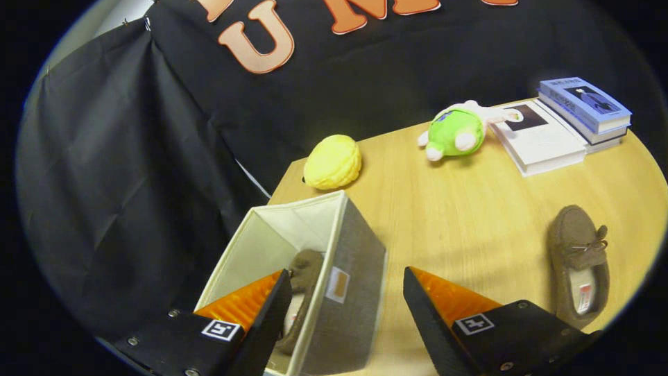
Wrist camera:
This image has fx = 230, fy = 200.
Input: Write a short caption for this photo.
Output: Robot gripper tidying a tabletop
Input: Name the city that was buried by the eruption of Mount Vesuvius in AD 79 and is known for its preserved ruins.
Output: Pompeii was buried by the eruption of Mount Vesuvius in AD 79.
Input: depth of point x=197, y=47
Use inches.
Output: Point x=197, y=47 sits about 25.8 inches away.
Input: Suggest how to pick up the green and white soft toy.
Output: Grip its body gently, without squeezing hard.
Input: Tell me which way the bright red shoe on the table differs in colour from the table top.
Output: The shoe on the table is brown, not bright red, and it is darker than the light wood top.
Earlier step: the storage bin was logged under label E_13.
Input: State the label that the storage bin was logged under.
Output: The storage bin was logged under label E_13.
